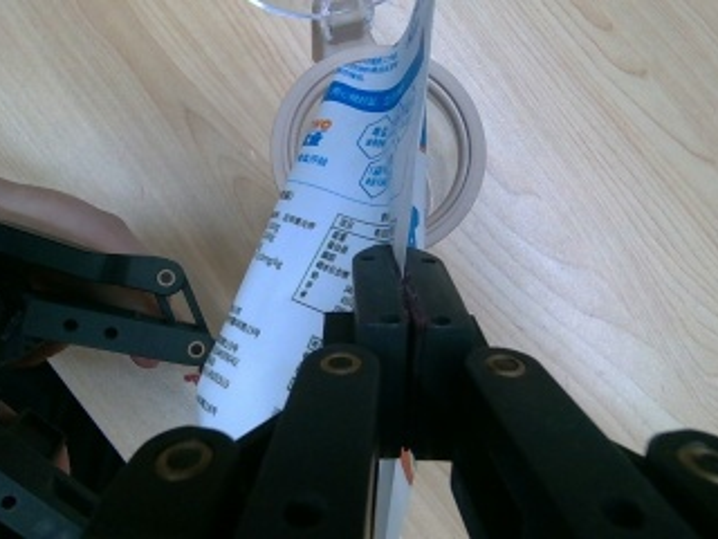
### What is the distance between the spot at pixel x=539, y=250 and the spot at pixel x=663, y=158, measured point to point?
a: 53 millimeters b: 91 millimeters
b

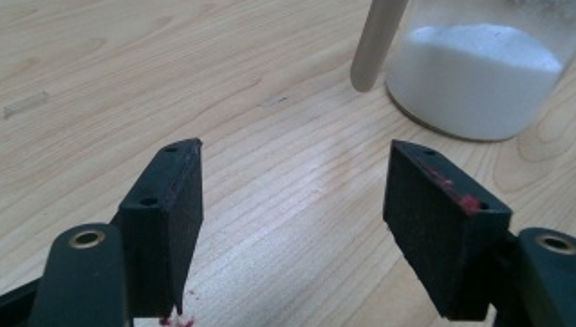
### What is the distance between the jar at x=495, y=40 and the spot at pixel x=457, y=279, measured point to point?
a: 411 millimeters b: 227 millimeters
b

